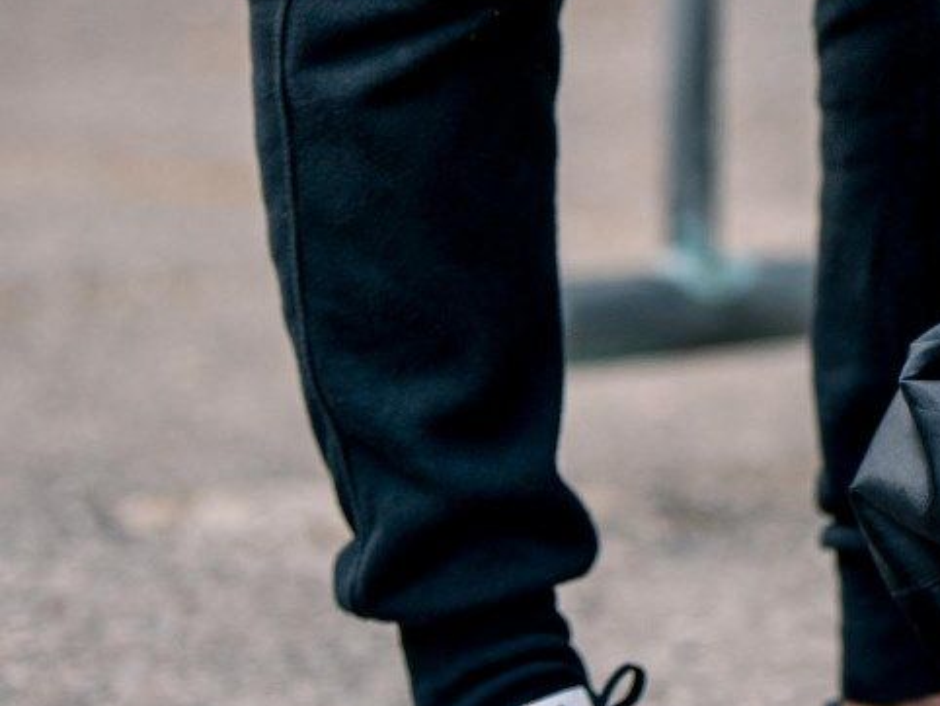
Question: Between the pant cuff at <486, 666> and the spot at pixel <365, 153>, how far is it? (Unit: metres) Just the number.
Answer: 0.22

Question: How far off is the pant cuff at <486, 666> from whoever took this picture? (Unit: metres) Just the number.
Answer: 1.67

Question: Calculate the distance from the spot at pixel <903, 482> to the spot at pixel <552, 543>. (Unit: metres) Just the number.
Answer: 0.23

